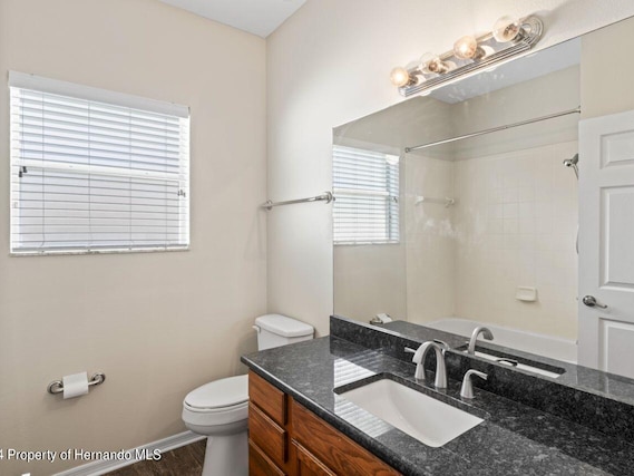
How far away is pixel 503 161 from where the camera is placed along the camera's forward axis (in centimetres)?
129

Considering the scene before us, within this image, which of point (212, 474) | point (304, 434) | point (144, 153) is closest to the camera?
point (304, 434)

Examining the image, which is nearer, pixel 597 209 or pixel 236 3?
pixel 597 209

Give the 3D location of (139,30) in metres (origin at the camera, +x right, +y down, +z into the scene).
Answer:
(-1.03, -1.20, 2.16)

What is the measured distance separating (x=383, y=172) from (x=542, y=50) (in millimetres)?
766

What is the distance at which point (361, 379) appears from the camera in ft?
4.43

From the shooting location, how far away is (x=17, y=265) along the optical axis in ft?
6.03

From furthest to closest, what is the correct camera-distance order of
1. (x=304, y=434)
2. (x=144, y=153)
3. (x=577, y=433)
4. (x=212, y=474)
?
(x=144, y=153)
(x=212, y=474)
(x=304, y=434)
(x=577, y=433)

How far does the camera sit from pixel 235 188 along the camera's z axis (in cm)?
252

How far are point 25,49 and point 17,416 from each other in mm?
1813

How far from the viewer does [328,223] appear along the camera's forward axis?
2.11m

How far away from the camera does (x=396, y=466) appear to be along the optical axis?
2.96ft

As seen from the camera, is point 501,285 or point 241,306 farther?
point 241,306

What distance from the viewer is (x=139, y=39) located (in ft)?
7.11

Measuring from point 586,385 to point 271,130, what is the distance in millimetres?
2224

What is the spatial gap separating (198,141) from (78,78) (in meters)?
0.69

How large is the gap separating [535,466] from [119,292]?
81.4 inches

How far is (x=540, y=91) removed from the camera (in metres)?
1.20

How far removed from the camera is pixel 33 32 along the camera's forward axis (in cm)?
187

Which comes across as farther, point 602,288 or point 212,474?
point 212,474

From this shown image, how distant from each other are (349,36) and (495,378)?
67.8 inches

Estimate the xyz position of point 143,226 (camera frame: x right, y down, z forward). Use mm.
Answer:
(-1026, -66, 2202)

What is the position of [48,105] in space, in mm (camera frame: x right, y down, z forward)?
(-1388, -686, 1930)
